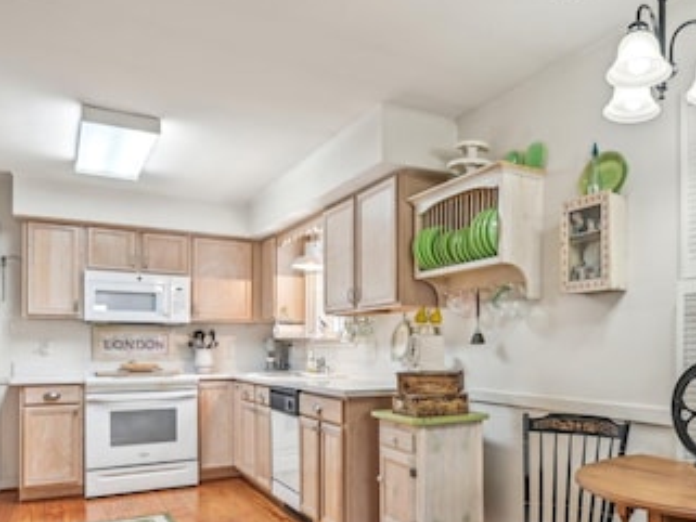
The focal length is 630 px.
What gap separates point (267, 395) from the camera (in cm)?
491

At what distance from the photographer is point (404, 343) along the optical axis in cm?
409

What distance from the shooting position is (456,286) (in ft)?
12.0

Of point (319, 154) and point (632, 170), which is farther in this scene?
point (319, 154)

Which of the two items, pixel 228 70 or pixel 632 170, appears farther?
pixel 228 70

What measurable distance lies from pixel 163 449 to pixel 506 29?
428cm

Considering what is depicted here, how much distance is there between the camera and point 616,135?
8.59 ft

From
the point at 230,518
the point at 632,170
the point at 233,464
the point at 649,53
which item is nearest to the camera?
the point at 649,53

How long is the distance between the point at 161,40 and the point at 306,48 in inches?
24.8

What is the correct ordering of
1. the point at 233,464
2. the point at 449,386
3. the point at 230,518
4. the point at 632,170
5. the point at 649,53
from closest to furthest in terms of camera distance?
1. the point at 649,53
2. the point at 632,170
3. the point at 449,386
4. the point at 230,518
5. the point at 233,464

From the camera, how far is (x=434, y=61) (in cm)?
313

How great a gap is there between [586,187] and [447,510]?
1.69 m

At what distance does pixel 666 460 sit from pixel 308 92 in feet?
8.59

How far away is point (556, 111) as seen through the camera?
9.86ft

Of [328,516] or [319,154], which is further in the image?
[319,154]

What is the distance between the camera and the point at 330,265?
15.3 feet

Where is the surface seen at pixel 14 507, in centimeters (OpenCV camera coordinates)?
(-236, 183, 508)

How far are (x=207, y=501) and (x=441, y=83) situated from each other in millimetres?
3549

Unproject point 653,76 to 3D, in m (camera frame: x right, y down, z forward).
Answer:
(0.87, -0.53, 1.71)

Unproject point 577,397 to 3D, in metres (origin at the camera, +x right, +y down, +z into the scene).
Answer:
(1.06, 0.63, 2.73)

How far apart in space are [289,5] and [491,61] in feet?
3.21

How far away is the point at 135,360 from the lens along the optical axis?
6.27 meters

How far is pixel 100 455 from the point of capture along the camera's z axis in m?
5.26
